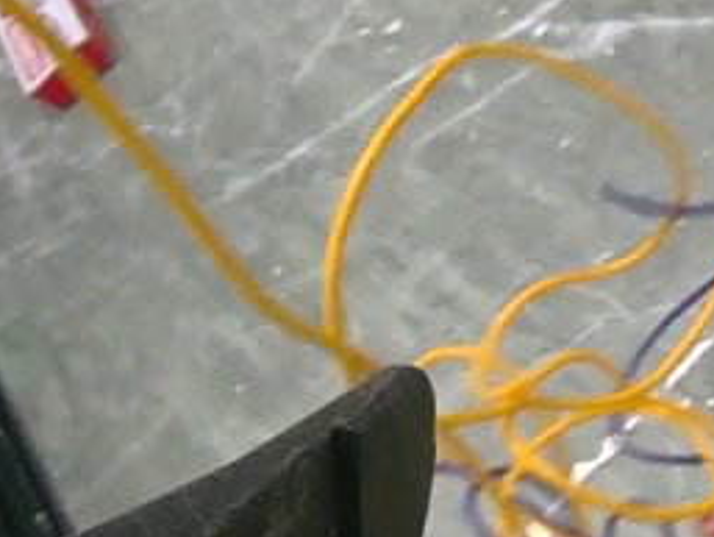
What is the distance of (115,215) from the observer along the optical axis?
0.534 meters

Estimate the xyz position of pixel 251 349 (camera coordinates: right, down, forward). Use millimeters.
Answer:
(-35, 29, 462)

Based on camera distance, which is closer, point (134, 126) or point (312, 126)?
point (312, 126)

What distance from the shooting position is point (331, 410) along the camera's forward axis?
0.446 ft

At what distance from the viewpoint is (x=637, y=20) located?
0.407m

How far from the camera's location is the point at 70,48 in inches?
22.27

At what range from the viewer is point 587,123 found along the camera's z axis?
0.406m

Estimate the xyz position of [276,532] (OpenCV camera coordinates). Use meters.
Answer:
(-0.006, 0.021, 0.104)

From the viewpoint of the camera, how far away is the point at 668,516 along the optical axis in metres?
0.340

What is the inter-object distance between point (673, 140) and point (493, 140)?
71mm

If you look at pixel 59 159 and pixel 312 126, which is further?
pixel 59 159

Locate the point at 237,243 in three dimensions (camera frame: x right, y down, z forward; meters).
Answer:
(-0.042, -0.010, 0.486)

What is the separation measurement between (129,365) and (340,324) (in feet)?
0.323

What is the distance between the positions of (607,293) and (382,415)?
256 millimetres

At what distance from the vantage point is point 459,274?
0.417m

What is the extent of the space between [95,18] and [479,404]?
287 millimetres

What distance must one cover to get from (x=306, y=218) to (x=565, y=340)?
0.127 metres

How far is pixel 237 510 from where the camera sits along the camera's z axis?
0.344ft

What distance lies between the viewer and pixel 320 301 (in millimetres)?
450

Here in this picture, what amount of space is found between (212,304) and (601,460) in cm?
17.9
